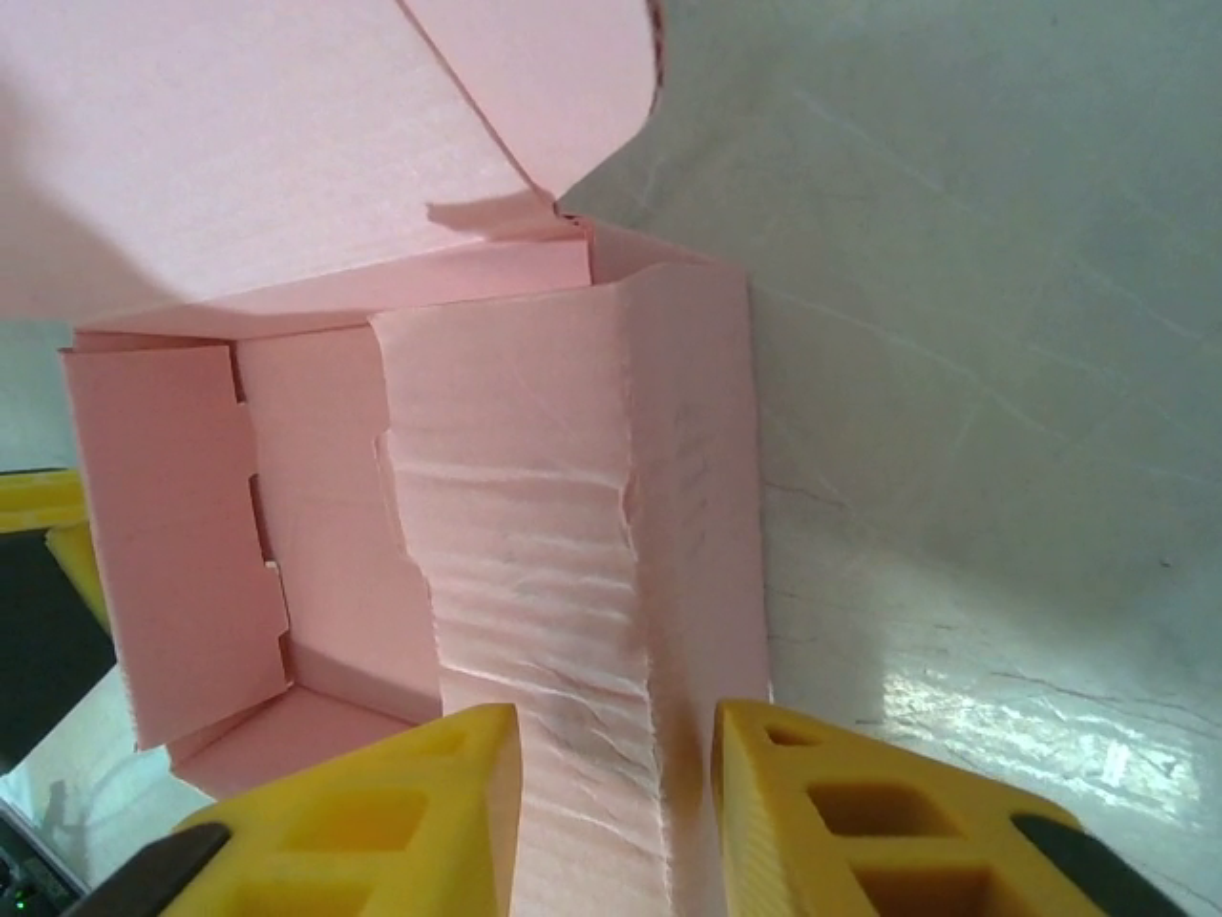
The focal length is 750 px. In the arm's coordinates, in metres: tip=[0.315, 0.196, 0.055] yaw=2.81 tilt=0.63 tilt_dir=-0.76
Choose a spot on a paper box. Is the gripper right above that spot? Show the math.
Paper box: pixel (417, 425)
Where the gripper would land: (614, 744)
Offset right in the picture: about -0.030 m
Offset up in the picture: about 0.038 m
Picture right, in the arm's axes = (cos(yaw), sin(yaw)) = (cos(2.81), sin(2.81)) = (-0.946, 0.326)
Picture up, in the arm's axes = (-sin(yaw), cos(yaw)) = (-0.326, -0.946)
Move = offset right * picture right + offset up * picture up = -0.030 * (-0.946, 0.326) + 0.038 * (-0.326, -0.946) = (0.016, -0.046) m
Target = tip + move = (0.315, 0.196) + (0.016, -0.046) = (0.331, 0.150) m
Length of the move = sqrt(0.016^2 + (-0.046)^2) = 0.049 m
Lined up (within 0.02 m)? 0.049 >= 0.02, so no
